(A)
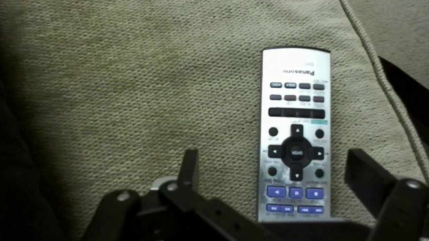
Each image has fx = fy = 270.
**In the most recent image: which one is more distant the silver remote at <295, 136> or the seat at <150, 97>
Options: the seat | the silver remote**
the seat

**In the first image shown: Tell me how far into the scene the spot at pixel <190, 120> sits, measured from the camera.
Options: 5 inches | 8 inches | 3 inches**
8 inches

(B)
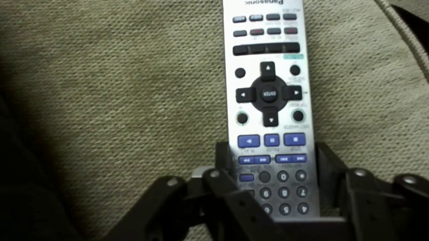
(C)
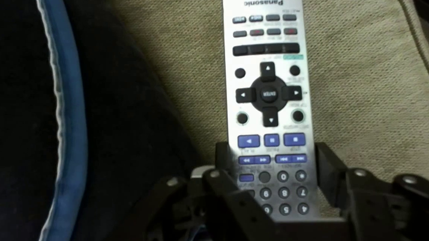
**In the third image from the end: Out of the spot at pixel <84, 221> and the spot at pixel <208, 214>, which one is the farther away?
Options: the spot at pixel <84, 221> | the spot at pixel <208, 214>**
the spot at pixel <84, 221>

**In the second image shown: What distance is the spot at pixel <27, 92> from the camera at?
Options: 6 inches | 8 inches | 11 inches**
8 inches

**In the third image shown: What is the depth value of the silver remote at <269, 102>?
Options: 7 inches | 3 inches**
7 inches

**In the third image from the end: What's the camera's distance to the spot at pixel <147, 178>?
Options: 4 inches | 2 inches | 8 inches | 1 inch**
8 inches

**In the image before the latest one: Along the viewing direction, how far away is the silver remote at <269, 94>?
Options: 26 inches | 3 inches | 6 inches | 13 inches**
6 inches

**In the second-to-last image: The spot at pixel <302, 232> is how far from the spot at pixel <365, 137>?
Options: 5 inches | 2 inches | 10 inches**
5 inches

